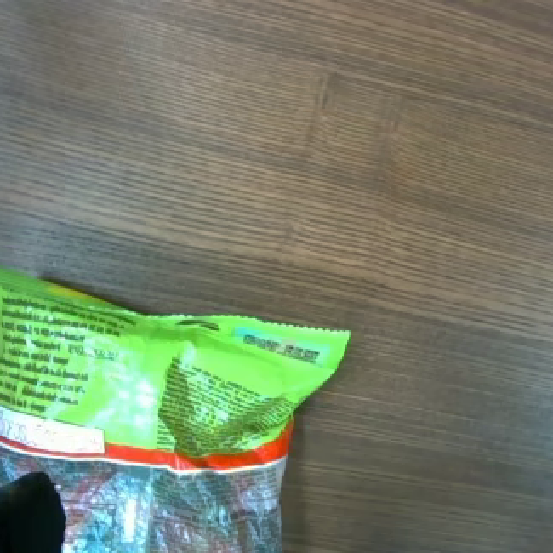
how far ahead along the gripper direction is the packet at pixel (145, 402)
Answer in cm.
10.3
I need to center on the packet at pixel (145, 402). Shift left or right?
left
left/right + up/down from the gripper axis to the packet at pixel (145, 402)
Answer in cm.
left: 7.3; down: 5.4
